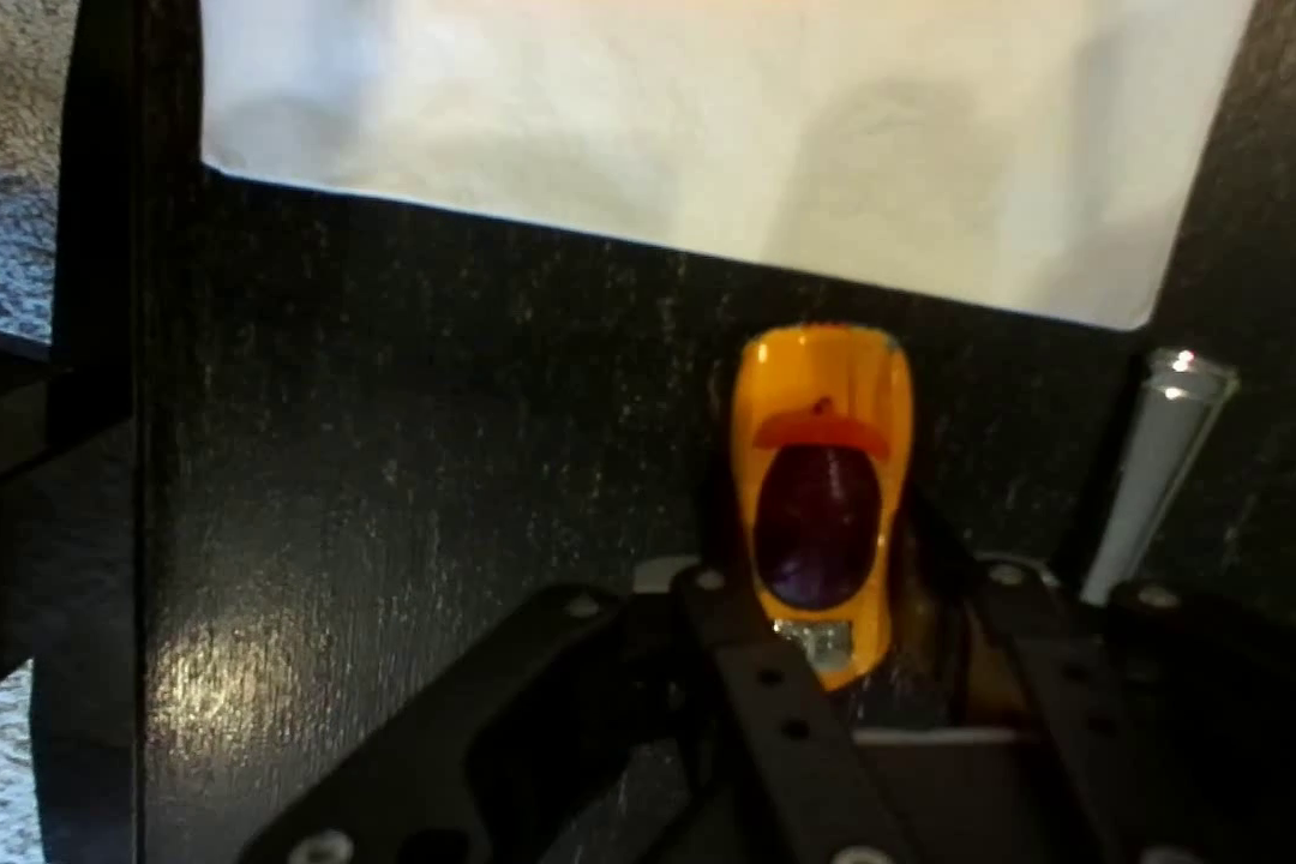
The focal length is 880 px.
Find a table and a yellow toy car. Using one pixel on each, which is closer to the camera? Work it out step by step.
Table: pixel (419, 479), depth ≈ 16.9 cm
Yellow toy car: pixel (823, 505), depth ≈ 14.3 cm
Comparison: 14.3 < 16.9
Closer to the camera: yellow toy car
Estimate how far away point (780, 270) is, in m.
0.155
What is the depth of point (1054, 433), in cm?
16.4
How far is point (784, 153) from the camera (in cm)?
14.8
